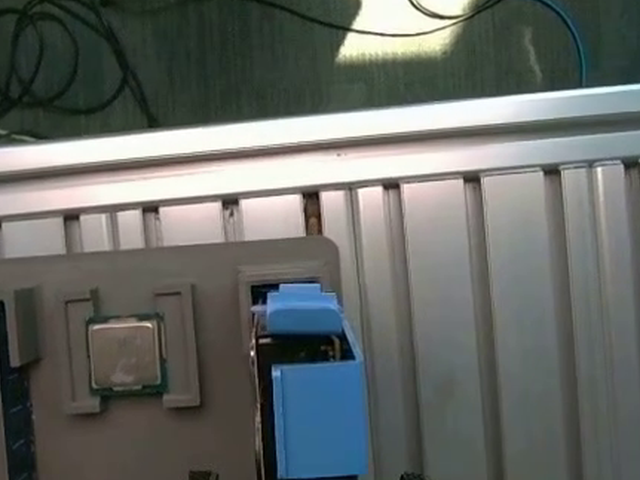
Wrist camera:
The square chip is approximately 1.3 inches in width.
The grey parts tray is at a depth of 11.3 inches.
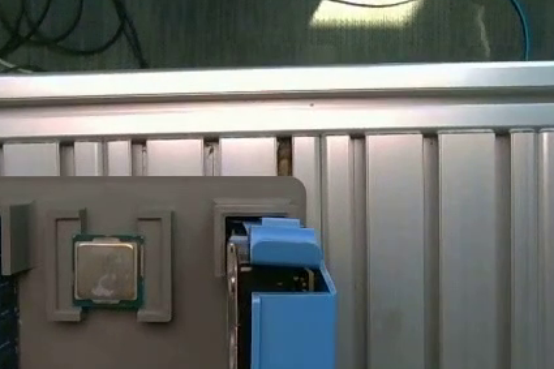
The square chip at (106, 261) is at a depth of 10.4 inches.
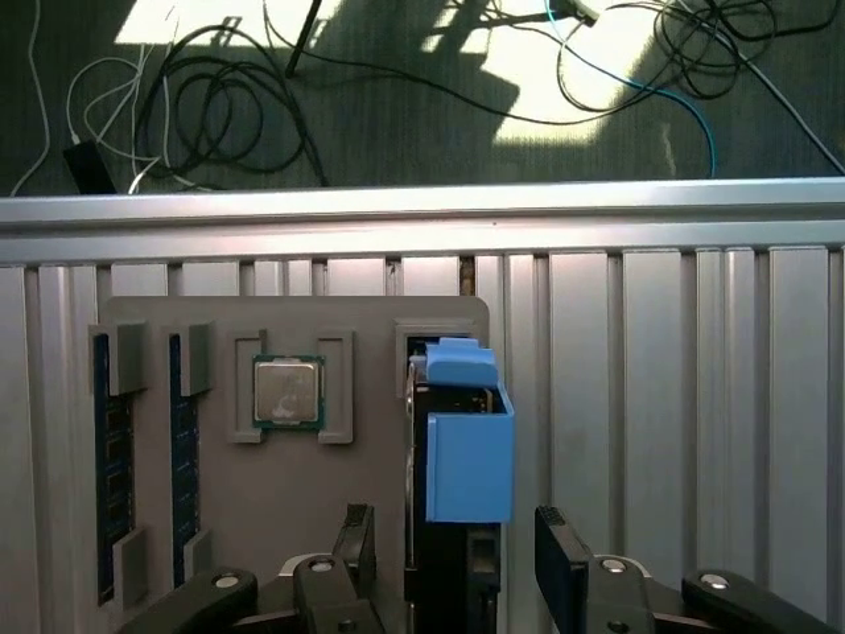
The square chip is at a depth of 10.4 inches.
